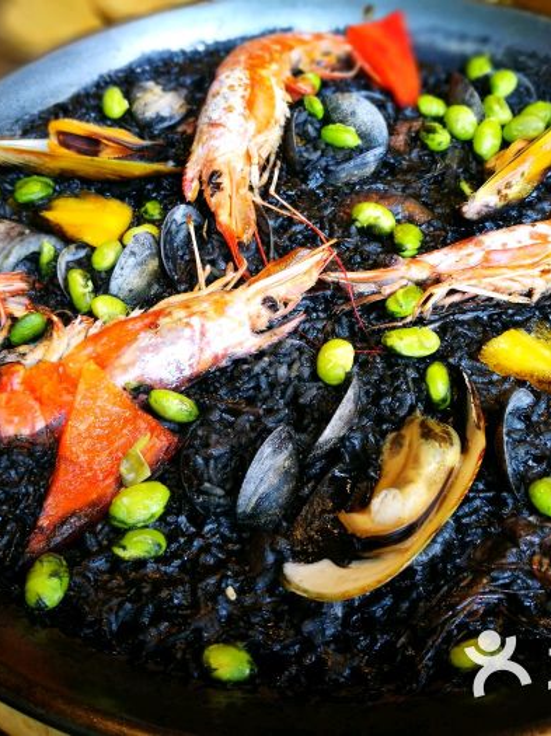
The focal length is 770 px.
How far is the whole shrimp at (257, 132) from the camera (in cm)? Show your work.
Endpoints: (313, 32), (238, 268)
Real size ≈ 9.2 cm
Size in the image = √((313 - 238)² + (268 - 32)²) = 248 px
Distance = focal length × real size / size in the image = 770 × 9.2 / 248 = 28.6 cm
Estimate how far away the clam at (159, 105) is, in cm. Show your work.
Endpoints: (130, 105), (188, 105)
Real size ≈ 2.8 cm
Size in the image = 188 - 130 = 58 px
Distance = focal length × real size / size in the image = 770 × 2.8 / 58 = 37.2 cm
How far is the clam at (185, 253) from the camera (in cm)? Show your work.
Endpoints: (166, 214), (196, 285)
Real size ≈ 2.8 cm
Size in the image = √((196 - 166)² + (285 - 214)²) = 77 px
Distance = focal length × real size / size in the image = 770 × 2.8 / 77 = 28.0 cm
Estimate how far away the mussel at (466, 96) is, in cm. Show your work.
Endpoints: (448, 92), (483, 111)
Real size ≈ 1.5 cm
Size in the image = √((483 - 448)² + (111 - 92)²) = 40 px
Distance = focal length × real size / size in the image = 770 × 1.5 / 40 = 28.9 cm
